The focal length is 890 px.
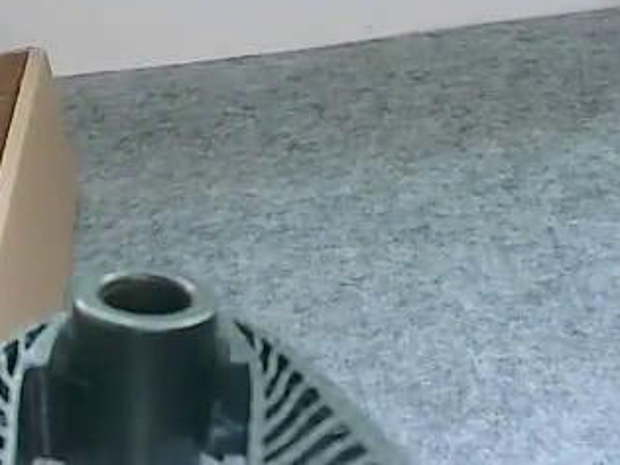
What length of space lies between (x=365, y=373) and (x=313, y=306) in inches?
1.46

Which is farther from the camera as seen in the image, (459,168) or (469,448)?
(459,168)

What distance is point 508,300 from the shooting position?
1.025 feet

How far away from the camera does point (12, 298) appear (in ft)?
0.83

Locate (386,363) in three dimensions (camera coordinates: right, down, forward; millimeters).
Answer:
(25, 42, 294)

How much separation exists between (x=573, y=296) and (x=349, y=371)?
0.269 ft

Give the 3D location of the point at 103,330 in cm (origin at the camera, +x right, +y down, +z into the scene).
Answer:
(-2.7, 1.3, 11.6)

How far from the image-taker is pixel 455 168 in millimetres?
376

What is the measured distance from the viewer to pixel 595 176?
1.188 feet

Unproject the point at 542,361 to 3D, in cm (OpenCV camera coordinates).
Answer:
(7.3, 4.0, 28.8)

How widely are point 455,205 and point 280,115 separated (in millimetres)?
111

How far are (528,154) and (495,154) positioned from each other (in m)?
0.01

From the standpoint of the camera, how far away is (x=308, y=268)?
33.6 cm

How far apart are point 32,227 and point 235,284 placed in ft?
0.26

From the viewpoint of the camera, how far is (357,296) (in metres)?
0.32

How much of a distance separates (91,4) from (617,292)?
0.937 feet

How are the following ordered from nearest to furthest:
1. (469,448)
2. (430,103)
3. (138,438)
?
(138,438) < (469,448) < (430,103)

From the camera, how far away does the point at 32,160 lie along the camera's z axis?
11.79 inches

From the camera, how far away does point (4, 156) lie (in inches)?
11.08

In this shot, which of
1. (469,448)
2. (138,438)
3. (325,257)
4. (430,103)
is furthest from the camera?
(430,103)

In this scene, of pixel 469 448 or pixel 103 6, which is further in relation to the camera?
pixel 103 6

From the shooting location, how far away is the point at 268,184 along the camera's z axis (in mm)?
383
